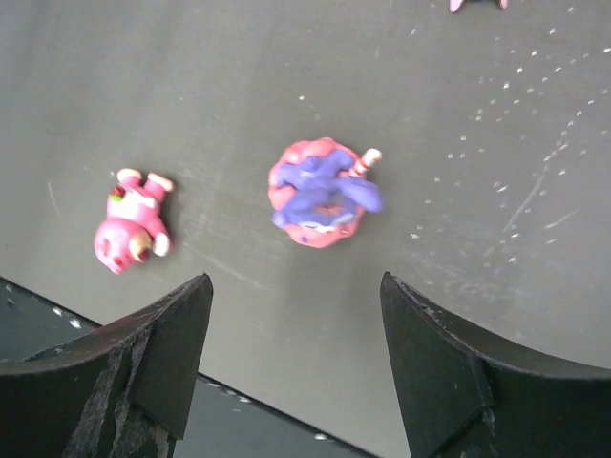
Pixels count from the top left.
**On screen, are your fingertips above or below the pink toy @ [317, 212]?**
below

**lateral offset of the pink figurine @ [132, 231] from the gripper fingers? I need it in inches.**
left: 4.0

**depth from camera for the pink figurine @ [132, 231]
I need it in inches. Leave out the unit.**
8.9

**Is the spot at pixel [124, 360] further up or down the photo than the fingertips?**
down

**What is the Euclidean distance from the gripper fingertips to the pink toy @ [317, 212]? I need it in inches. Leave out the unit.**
1.7

